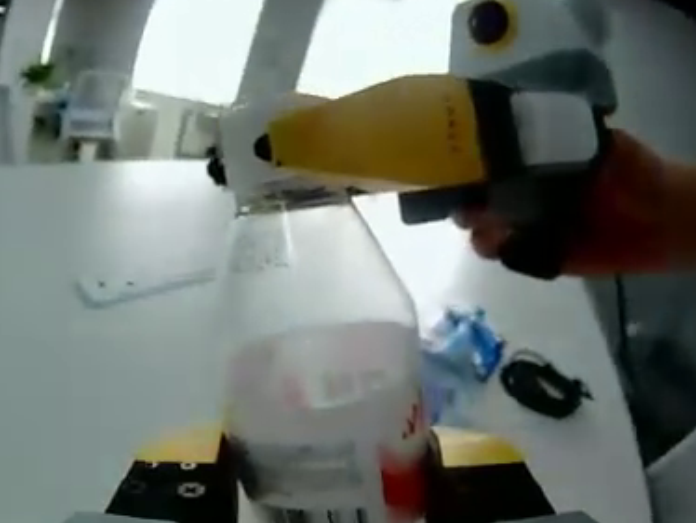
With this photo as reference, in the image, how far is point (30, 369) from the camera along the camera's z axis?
221 millimetres

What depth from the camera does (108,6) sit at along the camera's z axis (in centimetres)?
357.7

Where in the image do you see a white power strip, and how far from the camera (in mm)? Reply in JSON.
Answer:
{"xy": [147, 283], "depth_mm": 398}

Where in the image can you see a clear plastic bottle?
[321, 415]

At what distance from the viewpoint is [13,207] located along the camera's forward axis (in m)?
0.45

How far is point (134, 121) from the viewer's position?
2.79 meters

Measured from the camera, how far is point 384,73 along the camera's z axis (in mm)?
2504

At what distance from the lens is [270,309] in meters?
0.08

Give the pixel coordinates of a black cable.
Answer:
[544, 386]

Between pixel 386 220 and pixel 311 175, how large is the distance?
38.74 inches

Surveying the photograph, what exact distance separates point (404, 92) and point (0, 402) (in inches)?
11.86

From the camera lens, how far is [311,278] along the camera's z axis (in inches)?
3.29

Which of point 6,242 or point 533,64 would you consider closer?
point 533,64

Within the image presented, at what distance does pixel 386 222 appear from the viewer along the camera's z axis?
1.03m

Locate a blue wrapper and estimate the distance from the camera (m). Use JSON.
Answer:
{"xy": [462, 345], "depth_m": 0.425}

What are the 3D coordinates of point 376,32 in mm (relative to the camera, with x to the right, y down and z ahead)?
(232, -1619, 2469)

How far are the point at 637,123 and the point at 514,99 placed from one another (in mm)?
2481

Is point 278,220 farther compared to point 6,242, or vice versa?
point 6,242

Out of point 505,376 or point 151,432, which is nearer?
point 151,432

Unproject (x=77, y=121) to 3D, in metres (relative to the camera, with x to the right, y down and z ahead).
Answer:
(-1.932, -1.018, 2.228)

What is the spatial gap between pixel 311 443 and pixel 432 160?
0.07m
